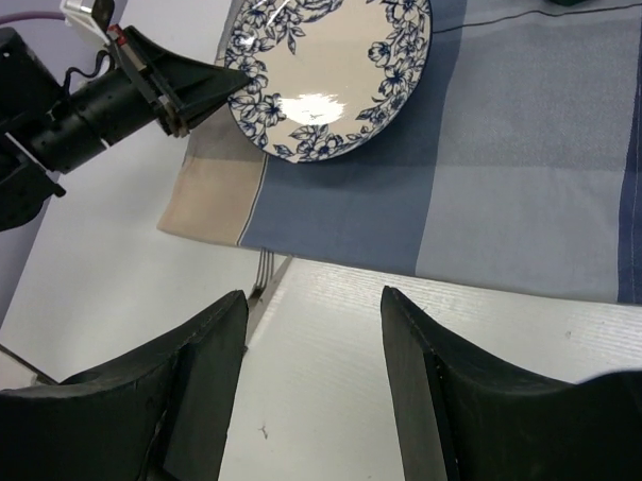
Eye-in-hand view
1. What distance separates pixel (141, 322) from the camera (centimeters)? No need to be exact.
Its depth is about 54 centimeters.
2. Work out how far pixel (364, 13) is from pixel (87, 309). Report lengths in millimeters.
My estimate is 535 millimeters.
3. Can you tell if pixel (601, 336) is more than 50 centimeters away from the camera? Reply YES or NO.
NO
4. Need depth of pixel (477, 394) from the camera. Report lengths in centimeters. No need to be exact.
Somewhere near 6 centimeters.
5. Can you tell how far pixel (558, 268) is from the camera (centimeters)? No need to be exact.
That's 32 centimeters.
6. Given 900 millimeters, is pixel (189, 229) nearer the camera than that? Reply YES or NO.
YES
